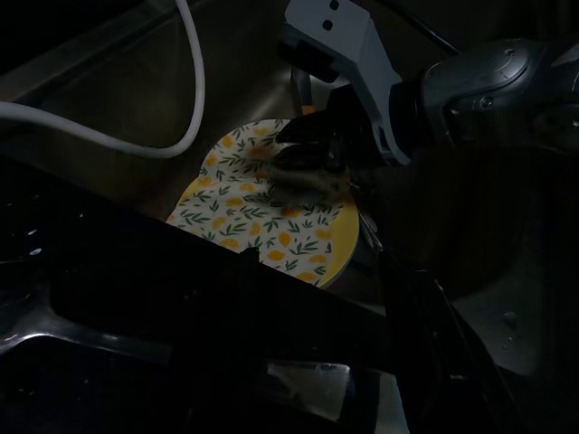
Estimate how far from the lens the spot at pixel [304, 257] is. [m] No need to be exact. 0.35 meters
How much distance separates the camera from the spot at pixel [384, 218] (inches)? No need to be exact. 16 inches
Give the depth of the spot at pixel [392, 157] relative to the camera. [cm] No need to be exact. 24 centimeters
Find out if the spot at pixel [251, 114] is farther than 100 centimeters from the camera Nope
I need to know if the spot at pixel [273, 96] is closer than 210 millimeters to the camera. Nope
